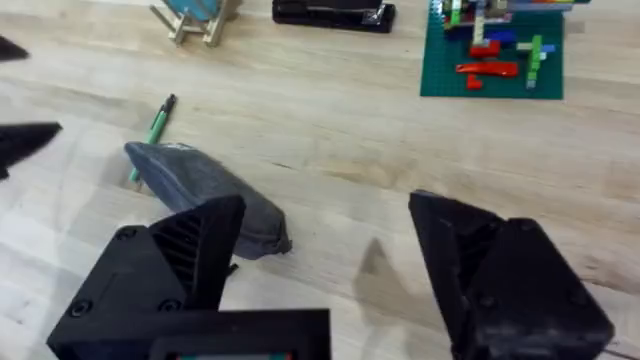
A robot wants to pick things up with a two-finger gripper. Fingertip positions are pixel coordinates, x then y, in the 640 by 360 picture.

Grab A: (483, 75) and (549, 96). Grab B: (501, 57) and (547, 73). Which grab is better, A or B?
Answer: B

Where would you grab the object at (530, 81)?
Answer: [[493, 55], [559, 73]]

